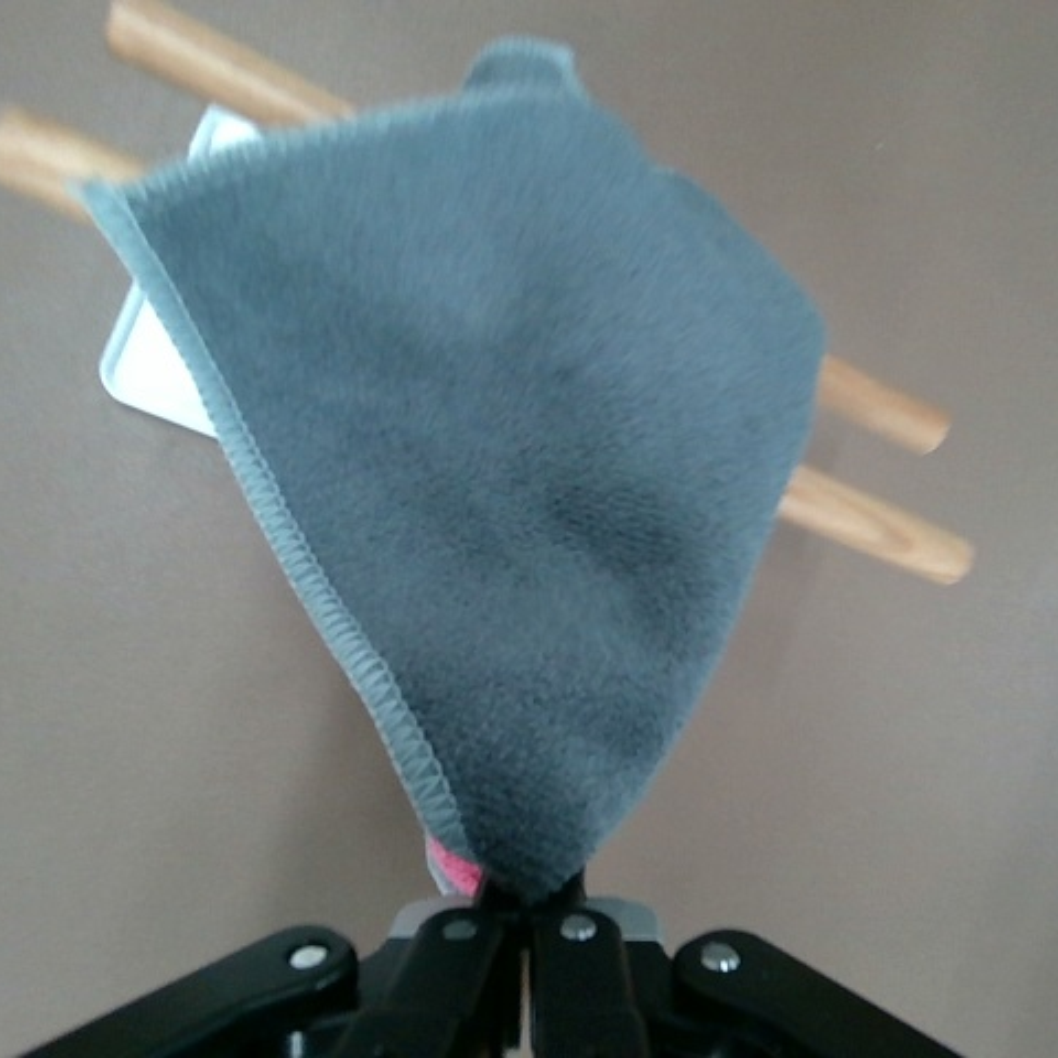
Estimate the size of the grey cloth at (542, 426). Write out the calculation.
Actual size ≈ 12.7 cm
Opposite edges: (371, 113), (693, 703)
Apparent size = √((693 - 371)² + (703 - 113)²) = 672 px
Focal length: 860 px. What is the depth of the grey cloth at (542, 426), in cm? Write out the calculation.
Depth = focal length × actual size / apparent size = 860 × 12.7 / 672 = 16.3 cm
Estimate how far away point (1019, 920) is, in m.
0.407
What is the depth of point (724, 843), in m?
0.355
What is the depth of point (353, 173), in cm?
16.0
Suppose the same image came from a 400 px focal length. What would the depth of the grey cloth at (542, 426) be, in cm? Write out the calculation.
Depth = focal length × actual size / apparent size = 400 × 12.7 / 672 = 7.6 cm
